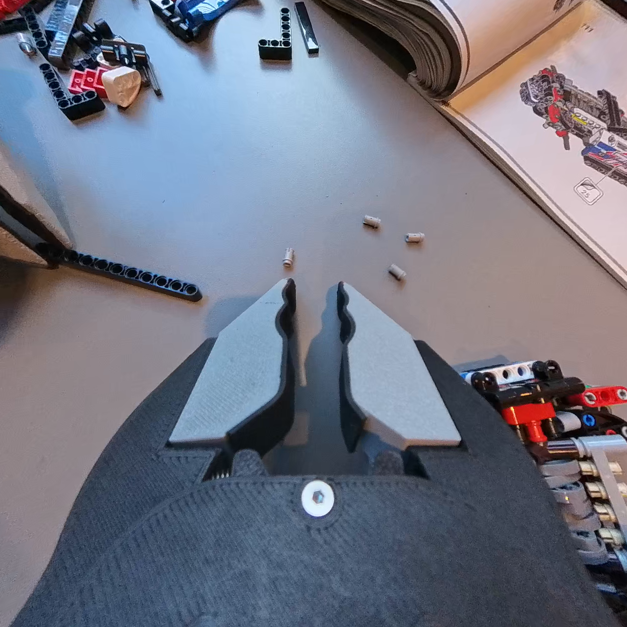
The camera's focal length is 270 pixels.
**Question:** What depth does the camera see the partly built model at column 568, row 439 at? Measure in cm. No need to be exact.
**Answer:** Roughly 11 centimeters.

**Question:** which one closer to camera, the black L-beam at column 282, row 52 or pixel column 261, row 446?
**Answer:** Pixel column 261, row 446.

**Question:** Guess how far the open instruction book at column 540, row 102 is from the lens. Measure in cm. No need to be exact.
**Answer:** Roughly 19 centimeters.

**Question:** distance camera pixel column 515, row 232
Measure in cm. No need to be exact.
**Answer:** Roughly 17 centimeters.

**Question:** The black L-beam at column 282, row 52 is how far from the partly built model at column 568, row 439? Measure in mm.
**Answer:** Roughly 280 millimeters.

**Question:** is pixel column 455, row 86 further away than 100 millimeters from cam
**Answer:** Yep.

